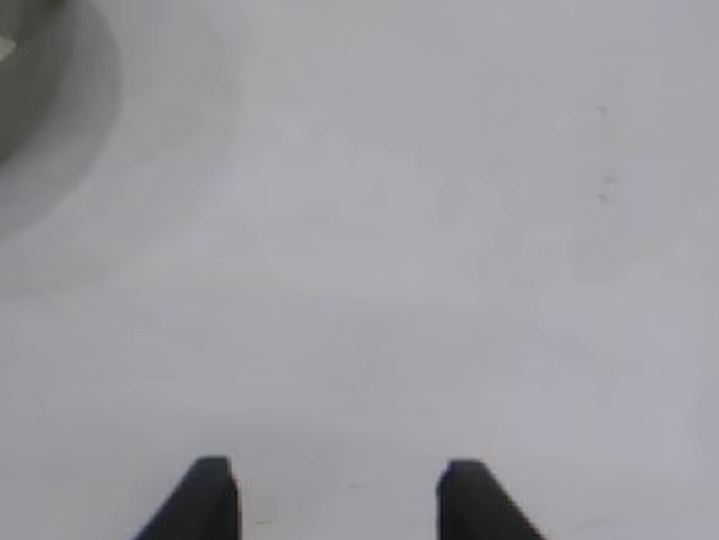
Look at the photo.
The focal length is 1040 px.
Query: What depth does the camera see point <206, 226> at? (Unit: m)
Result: 0.414 m
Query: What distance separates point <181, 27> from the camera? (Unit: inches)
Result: 19.1 in
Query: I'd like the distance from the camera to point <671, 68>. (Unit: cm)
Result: 49.1 cm
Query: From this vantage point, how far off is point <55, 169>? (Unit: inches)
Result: 16.8 in
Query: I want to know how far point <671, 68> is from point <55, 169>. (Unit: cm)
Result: 28.3 cm
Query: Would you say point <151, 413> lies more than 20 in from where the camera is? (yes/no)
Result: no
